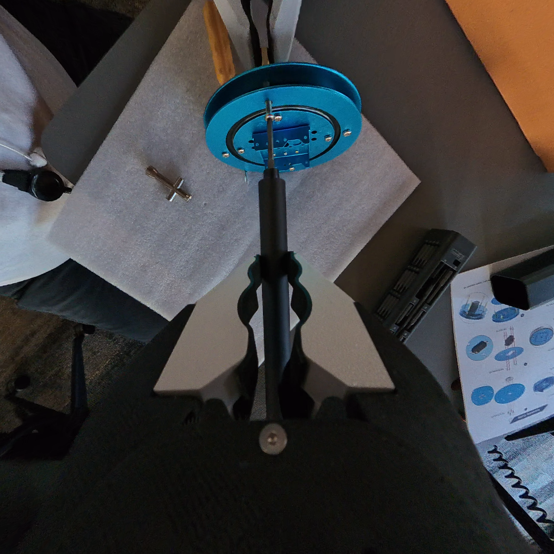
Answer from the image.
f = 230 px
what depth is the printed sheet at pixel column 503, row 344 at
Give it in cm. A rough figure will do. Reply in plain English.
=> 34 cm from the camera.
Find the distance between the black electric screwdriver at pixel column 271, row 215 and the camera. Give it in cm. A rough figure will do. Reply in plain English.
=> I'd say 14 cm.
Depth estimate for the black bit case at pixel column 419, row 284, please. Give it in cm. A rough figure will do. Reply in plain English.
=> Close to 26 cm.
